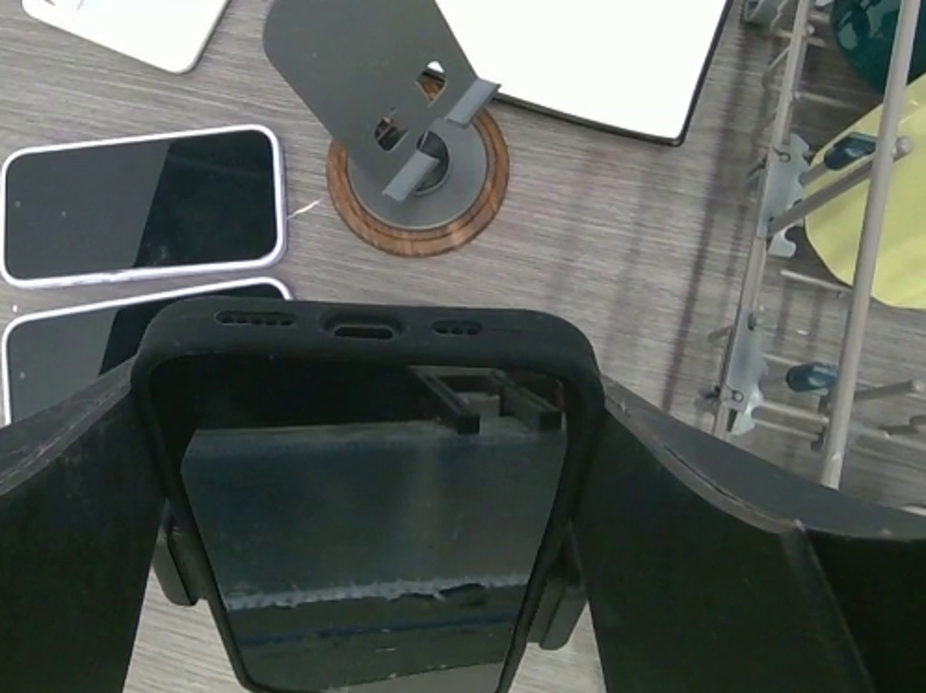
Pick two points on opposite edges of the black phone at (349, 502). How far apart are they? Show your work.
Physical size ≈ 7.1 cm
Endpoints: (170, 495), (569, 511)
Apparent size = √((569 - 170)² + (511 - 495)²) = 399 px
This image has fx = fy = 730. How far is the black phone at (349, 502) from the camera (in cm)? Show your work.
Depth = focal length × physical size / apparent size = 730 × 7.1 / 399 = 13.0 cm
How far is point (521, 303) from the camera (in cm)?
36.1
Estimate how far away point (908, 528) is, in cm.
6.2
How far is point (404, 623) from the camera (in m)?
0.15
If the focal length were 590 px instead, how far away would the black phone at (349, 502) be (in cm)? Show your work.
Depth = focal length × physical size / apparent size = 590 × 7.1 / 399 = 10.5 cm
